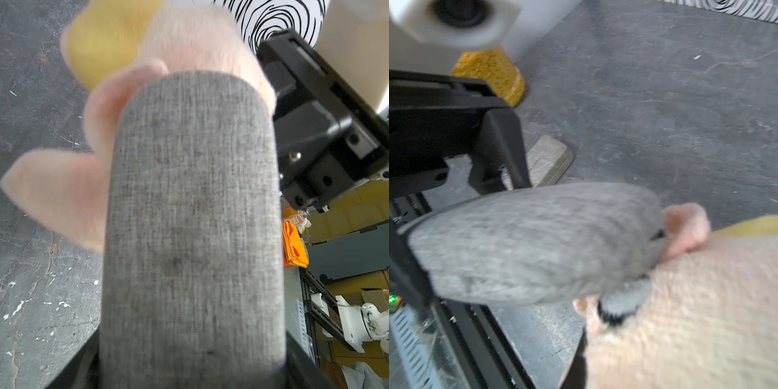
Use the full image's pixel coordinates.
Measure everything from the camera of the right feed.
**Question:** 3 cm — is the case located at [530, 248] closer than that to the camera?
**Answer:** No

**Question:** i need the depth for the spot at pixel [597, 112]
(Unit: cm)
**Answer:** 44.9 cm

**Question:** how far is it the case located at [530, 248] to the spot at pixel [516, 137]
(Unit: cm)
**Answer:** 11.5 cm

